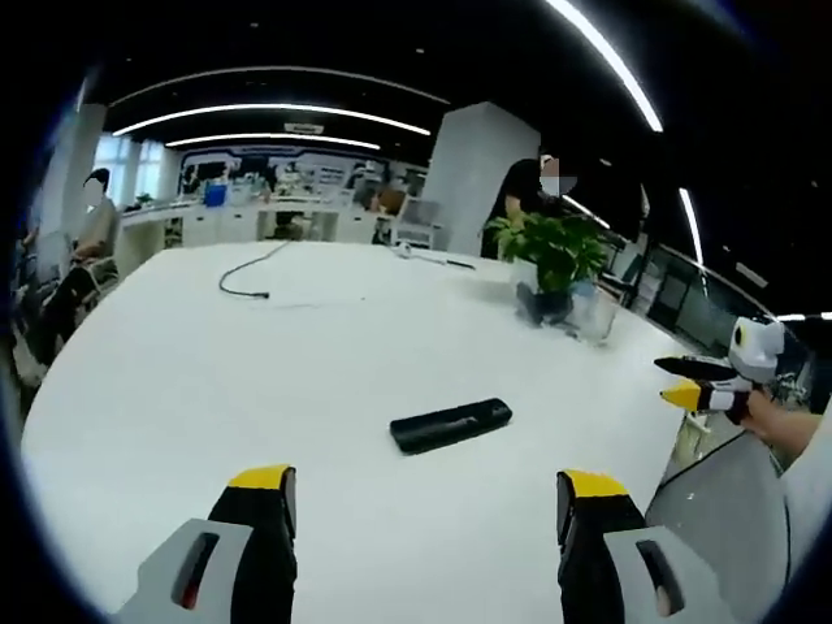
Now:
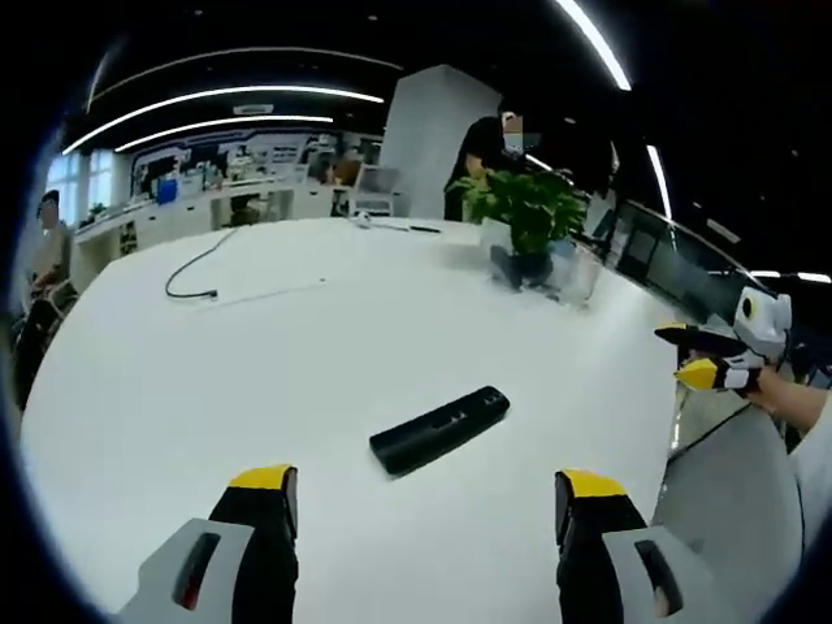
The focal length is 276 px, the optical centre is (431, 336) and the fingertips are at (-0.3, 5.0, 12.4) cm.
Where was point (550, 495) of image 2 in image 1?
[551, 495]
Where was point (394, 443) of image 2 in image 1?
[410, 430]
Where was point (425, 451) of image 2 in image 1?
[435, 439]
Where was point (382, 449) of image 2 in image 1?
[399, 433]
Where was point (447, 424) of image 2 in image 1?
[458, 422]
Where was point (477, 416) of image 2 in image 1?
[484, 420]
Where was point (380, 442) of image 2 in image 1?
[398, 427]
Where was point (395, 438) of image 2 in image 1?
[411, 426]
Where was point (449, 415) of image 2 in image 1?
[460, 416]
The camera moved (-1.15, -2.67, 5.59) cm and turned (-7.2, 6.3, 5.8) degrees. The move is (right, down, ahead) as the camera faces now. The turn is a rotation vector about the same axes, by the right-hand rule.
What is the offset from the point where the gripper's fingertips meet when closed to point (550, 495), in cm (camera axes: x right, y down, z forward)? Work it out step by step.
Match in image 1: (551, 495)
Lens distortion: too large to triangulate
Depth ≈ 20.1 cm
Right of the camera ≈ 10.7 cm
Down from the camera ≈ 14.3 cm
Offset = (right, down, depth) − fingertips = (10.7, 14.3, 20.1) − (-0.3, 5.0, 12.4) = (11.0, 9.3, 7.7) cm
Between the fingers? no
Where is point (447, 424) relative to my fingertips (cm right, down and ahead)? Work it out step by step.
Match in image 1: (458, 422)
Lens distortion: small
Without the rotation = (458, 422) rotated by (7.2, -6.3, -5.8) degrees = (434, 383)
Parallax in y = 383 − 424 = -41 px
Pixels from centre = 383 − 336 = 47 px
Depth = (focal length × move down − pixels from centre × move ahead) ÷ parallax = (276 × (-2.67) − 47 × 5.59) ÷ (-41) = (-736.92 − 262.73) ÷ (-41) = -999.65 ÷ (-41) = 24.4 cm
Right of the camera ≈ 1.5 cm
Down from the camera ≈ 8.1 cm
Offset = (right, down, depth) − fingertips = (1.5, 8.1, 24.4) − (-0.3, 5.0, 12.4) = (1.8, 3.1, 12.0) cm
Between the fingers? no
